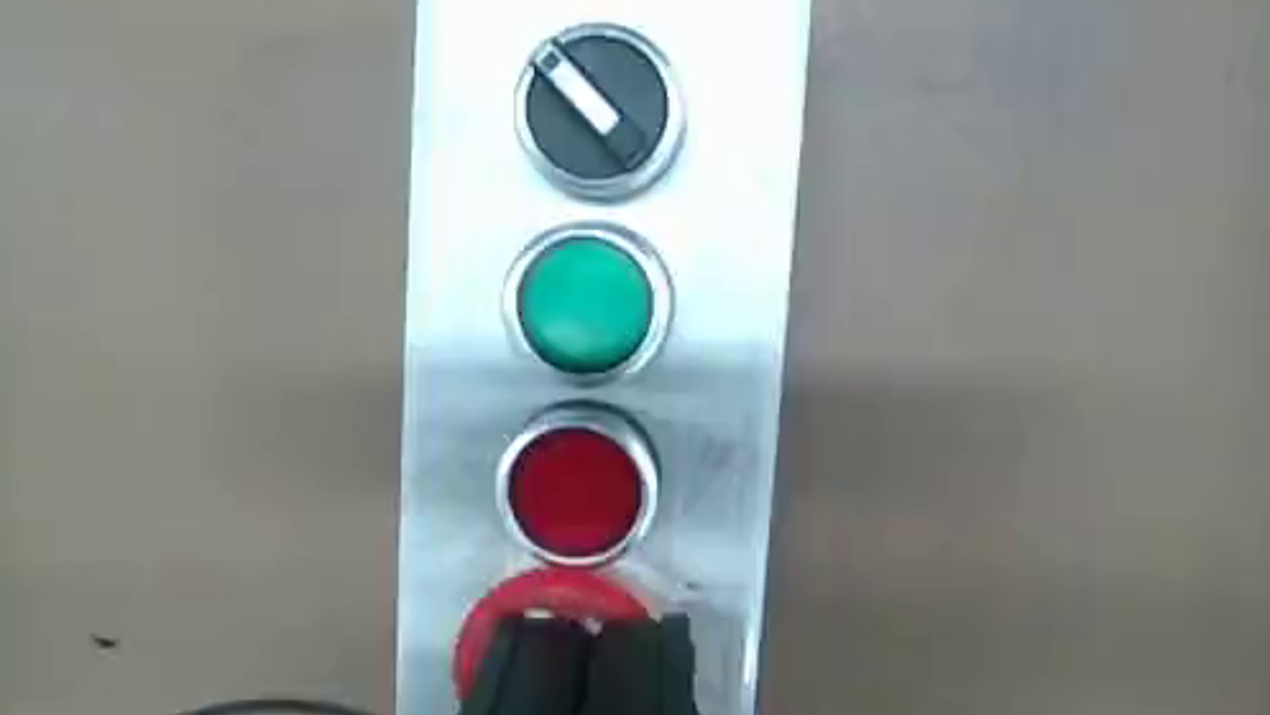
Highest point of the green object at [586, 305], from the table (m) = 0.078
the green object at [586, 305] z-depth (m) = 0.171
